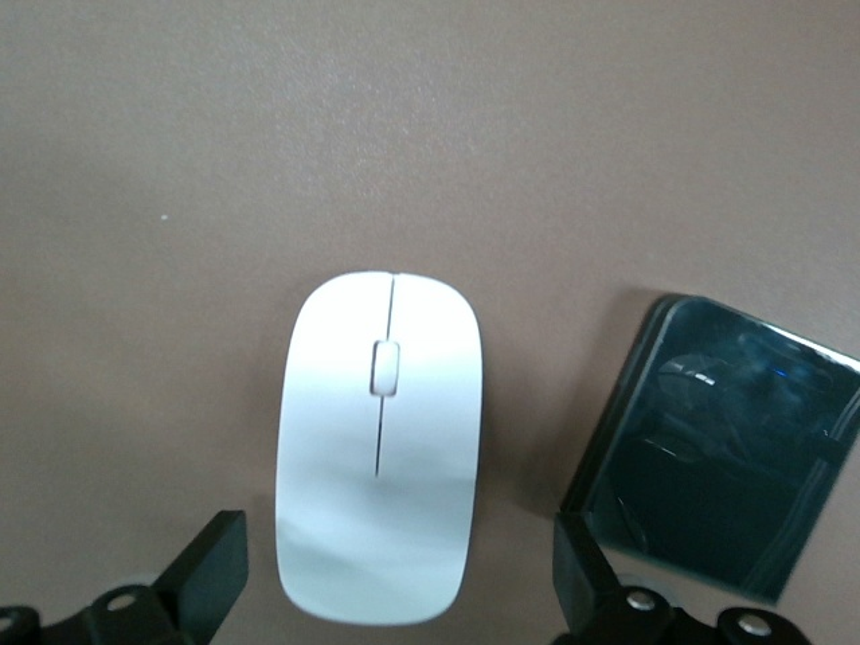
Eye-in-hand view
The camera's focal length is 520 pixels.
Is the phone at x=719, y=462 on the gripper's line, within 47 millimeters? no
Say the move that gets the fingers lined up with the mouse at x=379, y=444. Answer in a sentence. Go 7 millimeters left and 27 millimeters up.
